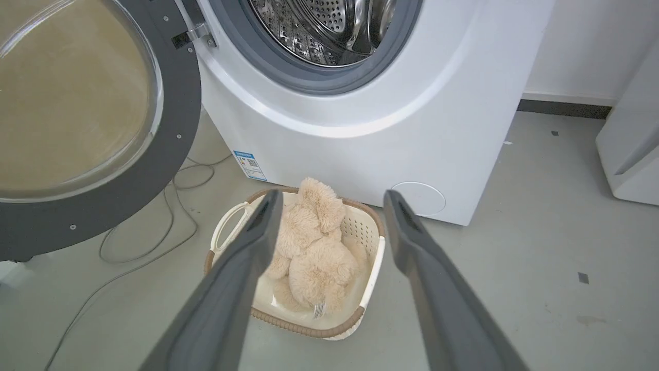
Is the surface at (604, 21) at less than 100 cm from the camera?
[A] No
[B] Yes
B
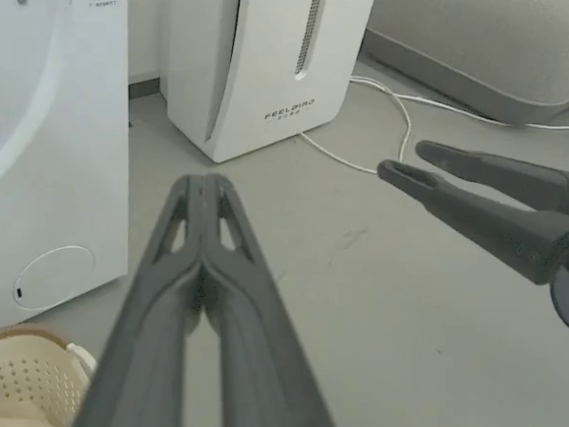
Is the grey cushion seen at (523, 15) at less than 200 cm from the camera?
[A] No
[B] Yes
B
